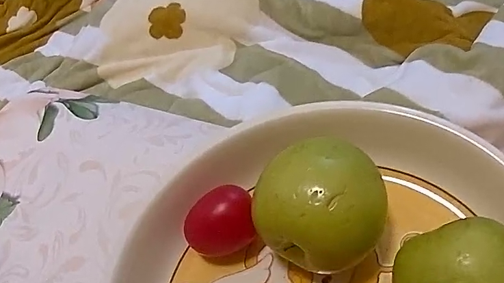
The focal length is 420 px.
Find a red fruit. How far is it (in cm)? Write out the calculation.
Pixel: (219, 227)
Edge pixels: (213, 189), (223, 256)
Apparent size = √((223 - 213)² + (256 - 189)²) = 68 px
Physical size ≈ 3.0 cm
Depth = focal length · physical size / apparent size = 420 · 3.0 / 68 = 18.5 cm
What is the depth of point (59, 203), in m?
0.231
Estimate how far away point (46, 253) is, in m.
0.213
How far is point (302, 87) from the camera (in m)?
0.506
